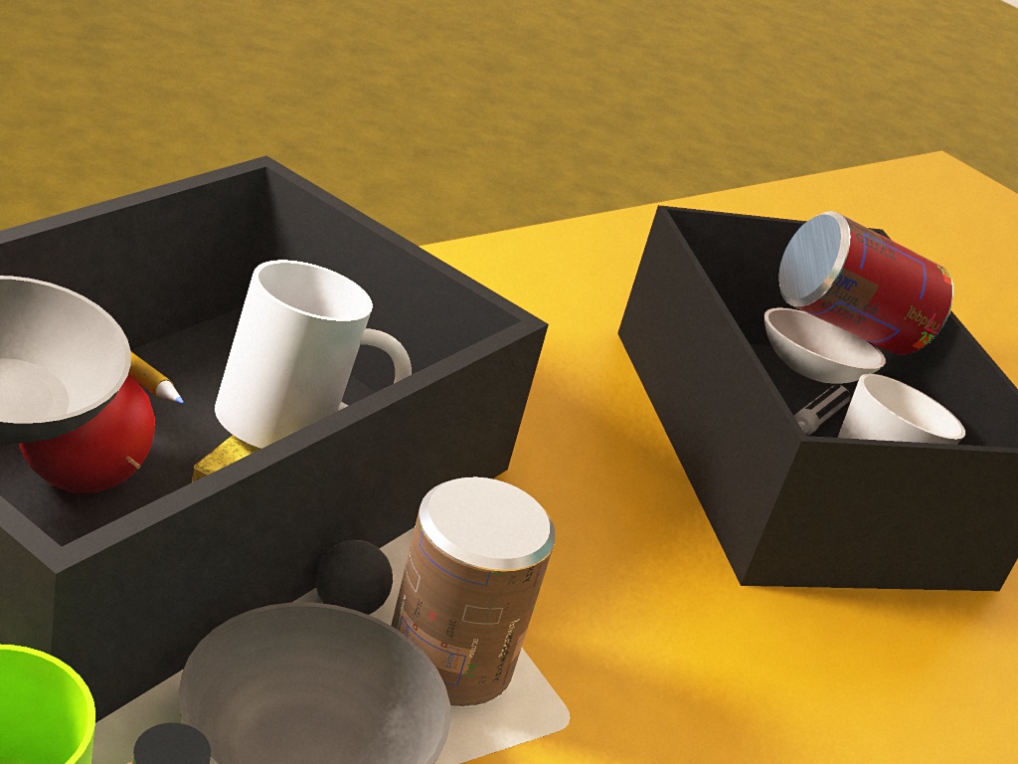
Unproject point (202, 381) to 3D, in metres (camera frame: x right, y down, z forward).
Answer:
(-0.211, 0.000, 0.970)

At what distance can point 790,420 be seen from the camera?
87.5 cm

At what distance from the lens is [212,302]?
102.8 centimetres

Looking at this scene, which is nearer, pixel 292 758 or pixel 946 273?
pixel 292 758

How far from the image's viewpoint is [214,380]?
0.974 metres

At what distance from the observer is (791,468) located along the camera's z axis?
2.855 feet

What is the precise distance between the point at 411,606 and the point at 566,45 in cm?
305.5

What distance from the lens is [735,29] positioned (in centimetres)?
407.1

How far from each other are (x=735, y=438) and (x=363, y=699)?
32.5 centimetres

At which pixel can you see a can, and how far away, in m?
(474,583), 0.723 m

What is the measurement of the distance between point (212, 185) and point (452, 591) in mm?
380

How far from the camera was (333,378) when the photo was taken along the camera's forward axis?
834mm

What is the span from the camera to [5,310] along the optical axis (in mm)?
811

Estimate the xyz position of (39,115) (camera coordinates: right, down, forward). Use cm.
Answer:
(-88.6, -50.2, 265.7)

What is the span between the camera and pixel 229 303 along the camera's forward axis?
3.426 ft

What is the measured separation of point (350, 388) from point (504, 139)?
211.8 cm

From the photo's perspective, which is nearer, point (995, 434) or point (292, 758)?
point (292, 758)

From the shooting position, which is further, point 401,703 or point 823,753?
point 823,753

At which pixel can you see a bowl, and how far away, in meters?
[822, 344], 1.074 meters
